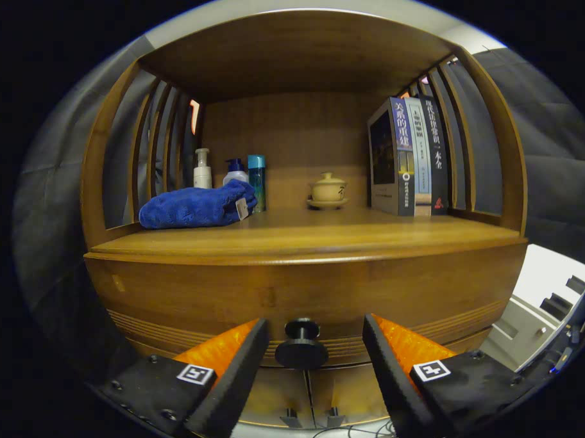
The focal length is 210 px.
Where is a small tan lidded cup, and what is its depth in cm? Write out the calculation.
Location: (329, 189)
Edge pixels: (311, 190), (344, 190)
Apparent size = 344 - 311 = 33 px
Real size ≈ 7.4 cm
Distance from the camera = focal length · real size / apparent size = 210 · 7.4 / 33 = 47.1 cm
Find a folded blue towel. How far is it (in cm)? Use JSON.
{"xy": [197, 206], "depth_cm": 26.6}
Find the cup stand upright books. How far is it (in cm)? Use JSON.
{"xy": [410, 157], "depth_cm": 31.7}
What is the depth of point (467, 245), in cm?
15.5
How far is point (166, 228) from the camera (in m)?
0.269
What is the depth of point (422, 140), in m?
0.308
